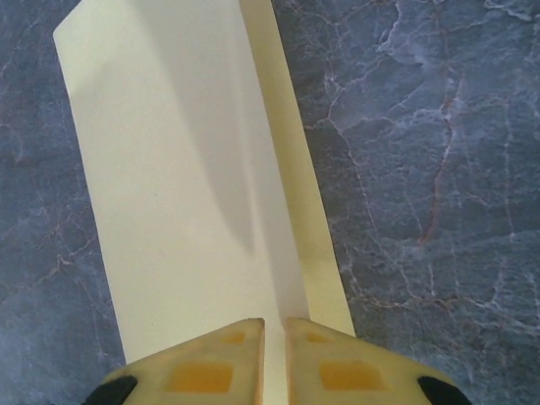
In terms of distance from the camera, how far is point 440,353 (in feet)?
0.324

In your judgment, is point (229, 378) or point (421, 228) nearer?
point (229, 378)

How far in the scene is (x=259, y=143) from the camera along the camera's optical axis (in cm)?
11.0

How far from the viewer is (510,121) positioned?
0.086m

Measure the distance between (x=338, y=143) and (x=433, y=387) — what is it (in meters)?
0.068

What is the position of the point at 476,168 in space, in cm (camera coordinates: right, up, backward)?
(5.0, 0.8, -9.1)

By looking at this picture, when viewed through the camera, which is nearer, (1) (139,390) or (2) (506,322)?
(1) (139,390)

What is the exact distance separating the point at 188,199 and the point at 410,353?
8.2 centimetres

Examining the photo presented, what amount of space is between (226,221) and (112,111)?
71 mm

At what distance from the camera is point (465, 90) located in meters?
0.091

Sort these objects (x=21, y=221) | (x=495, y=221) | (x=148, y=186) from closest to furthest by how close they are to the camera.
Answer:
(x=495, y=221)
(x=148, y=186)
(x=21, y=221)

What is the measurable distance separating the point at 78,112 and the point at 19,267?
0.108 m

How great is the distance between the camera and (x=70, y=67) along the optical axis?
0.595 feet

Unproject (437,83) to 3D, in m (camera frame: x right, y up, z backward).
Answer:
(0.042, 0.030, -0.094)

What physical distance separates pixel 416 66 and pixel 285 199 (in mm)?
49

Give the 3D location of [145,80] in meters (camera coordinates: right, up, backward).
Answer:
(-0.044, 0.043, -0.134)

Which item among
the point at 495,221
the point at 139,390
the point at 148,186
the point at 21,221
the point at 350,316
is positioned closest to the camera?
the point at 139,390

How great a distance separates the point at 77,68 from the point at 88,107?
2.4 centimetres

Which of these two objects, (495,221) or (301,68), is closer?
(495,221)

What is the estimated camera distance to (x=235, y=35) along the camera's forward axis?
108mm

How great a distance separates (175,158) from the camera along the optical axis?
130 mm

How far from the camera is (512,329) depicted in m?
0.089

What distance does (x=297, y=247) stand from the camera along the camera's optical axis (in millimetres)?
106
